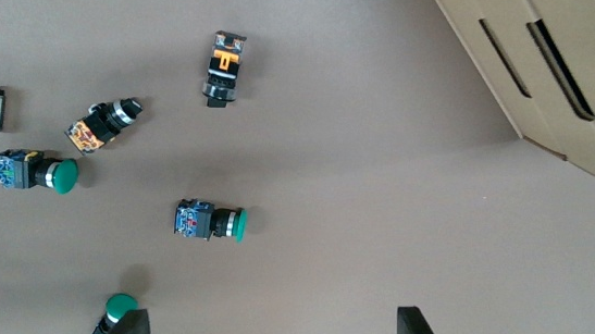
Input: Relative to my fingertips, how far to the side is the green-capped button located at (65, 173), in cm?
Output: 24.4 cm to the left.
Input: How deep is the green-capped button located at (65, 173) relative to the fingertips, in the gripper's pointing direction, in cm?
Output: About 29.8 cm.
